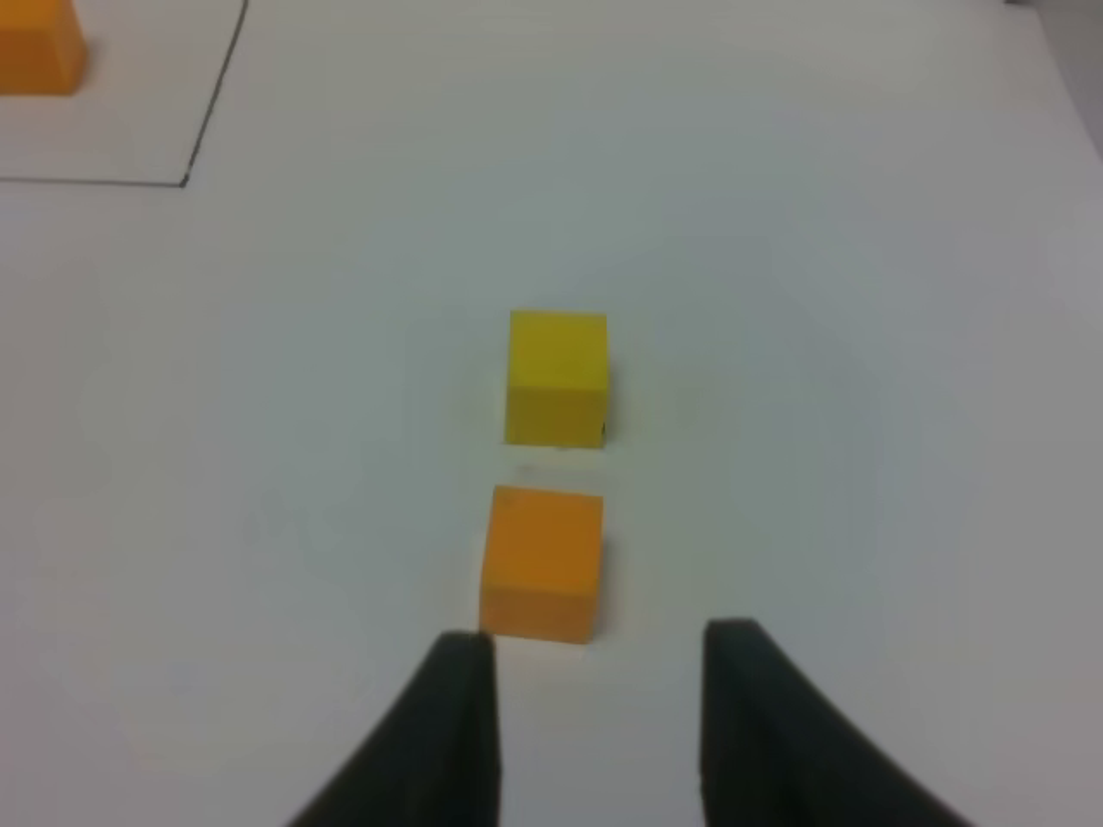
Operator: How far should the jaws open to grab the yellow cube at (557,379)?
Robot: around 40 mm
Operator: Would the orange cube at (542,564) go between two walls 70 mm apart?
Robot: yes
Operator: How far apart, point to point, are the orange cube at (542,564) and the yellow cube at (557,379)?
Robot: around 83 mm
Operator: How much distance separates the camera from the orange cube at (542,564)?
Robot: around 363 mm
